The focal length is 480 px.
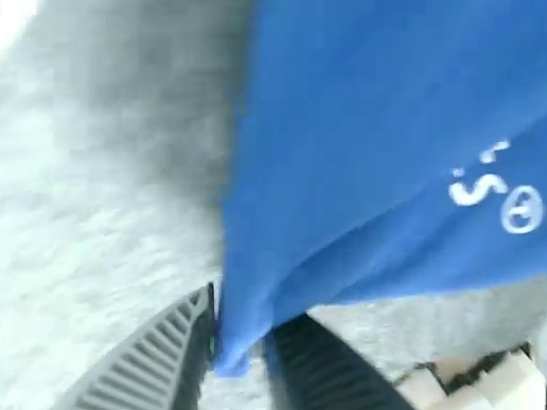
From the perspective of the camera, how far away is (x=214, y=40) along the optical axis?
0.112 m

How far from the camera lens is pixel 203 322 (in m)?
0.115

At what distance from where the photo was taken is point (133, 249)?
0.458 ft

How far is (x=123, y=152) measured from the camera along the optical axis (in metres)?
0.121

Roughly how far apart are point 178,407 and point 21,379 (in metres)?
0.097

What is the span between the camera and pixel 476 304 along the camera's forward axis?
203mm

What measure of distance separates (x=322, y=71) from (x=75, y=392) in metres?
0.087

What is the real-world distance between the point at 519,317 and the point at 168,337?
0.178m

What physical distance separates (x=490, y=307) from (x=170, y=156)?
156 mm

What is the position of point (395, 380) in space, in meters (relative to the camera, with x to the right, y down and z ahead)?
(0.057, 0.082, 0.223)

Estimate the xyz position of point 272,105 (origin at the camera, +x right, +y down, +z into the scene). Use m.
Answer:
(0.000, -0.025, 0.120)

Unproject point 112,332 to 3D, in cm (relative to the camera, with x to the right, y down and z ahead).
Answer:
(-5.3, 4.2, 15.6)

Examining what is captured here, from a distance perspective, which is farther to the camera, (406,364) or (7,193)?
(406,364)

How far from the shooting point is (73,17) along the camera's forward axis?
0.101 metres

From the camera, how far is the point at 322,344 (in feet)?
0.350

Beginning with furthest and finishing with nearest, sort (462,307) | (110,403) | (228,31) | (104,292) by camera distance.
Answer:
(462,307) → (104,292) → (228,31) → (110,403)

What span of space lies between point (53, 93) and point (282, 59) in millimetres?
53

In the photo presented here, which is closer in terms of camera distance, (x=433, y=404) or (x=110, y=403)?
(x=110, y=403)

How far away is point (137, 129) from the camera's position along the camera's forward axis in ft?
0.390

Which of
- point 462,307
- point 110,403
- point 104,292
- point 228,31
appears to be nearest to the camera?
point 110,403

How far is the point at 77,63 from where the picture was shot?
10.6 centimetres

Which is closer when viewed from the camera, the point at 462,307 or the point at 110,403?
the point at 110,403

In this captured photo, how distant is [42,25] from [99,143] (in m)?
0.029
